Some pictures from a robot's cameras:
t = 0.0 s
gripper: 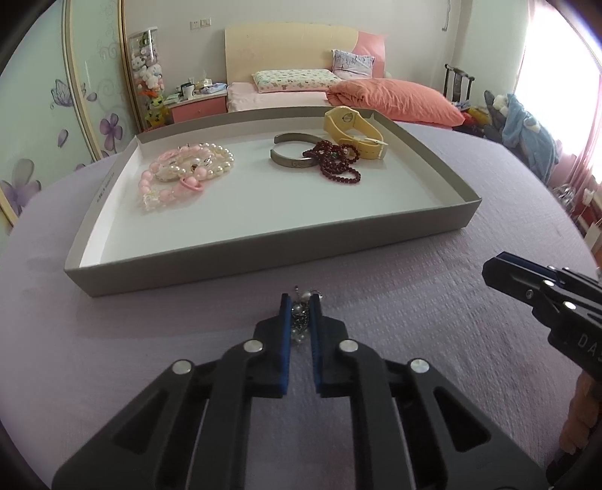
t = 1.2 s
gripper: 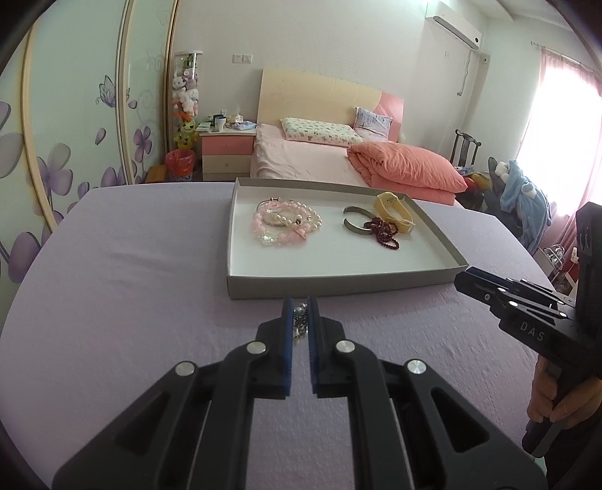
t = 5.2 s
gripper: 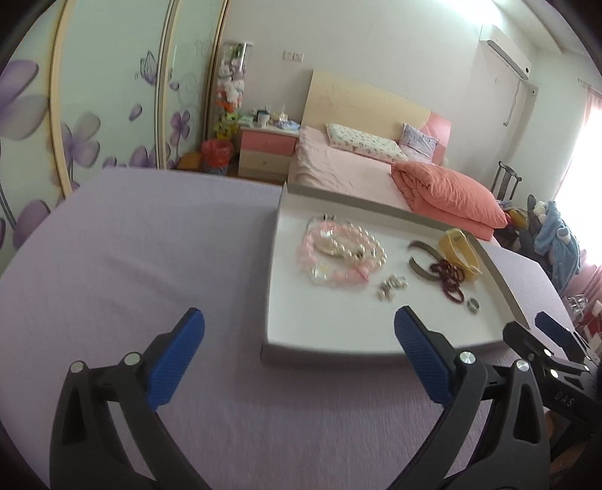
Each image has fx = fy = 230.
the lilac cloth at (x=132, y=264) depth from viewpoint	18 centimeters
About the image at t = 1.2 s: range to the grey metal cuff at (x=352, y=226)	34 centimeters
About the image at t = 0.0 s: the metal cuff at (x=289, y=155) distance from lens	23 centimeters
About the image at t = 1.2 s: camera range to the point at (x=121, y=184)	111 centimeters
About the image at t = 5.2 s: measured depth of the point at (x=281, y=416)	12 centimeters
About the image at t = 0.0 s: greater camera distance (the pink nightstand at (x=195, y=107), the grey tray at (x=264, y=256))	the pink nightstand
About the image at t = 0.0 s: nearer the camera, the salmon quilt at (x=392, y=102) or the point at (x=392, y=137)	the point at (x=392, y=137)
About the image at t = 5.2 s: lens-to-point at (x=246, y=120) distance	166 centimeters
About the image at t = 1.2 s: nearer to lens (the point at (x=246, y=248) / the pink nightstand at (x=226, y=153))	the point at (x=246, y=248)
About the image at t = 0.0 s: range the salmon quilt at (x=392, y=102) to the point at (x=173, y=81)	175 centimeters
